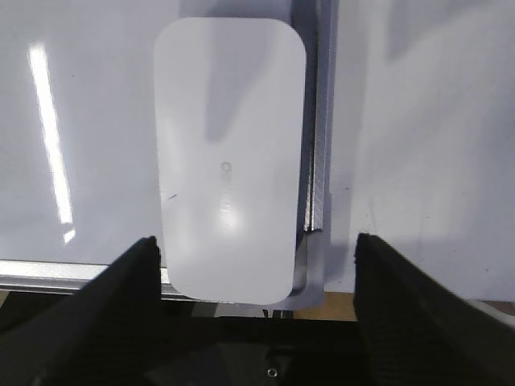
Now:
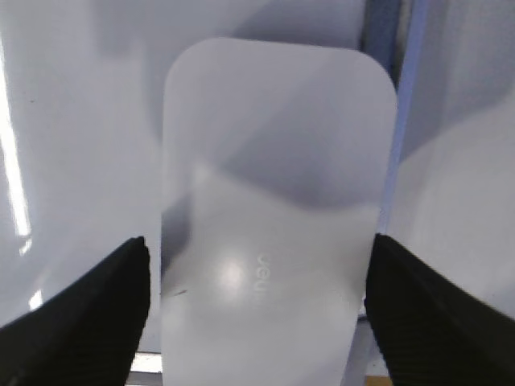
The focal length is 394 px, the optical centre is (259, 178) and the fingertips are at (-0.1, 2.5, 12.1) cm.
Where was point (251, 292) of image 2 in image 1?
[219, 189]
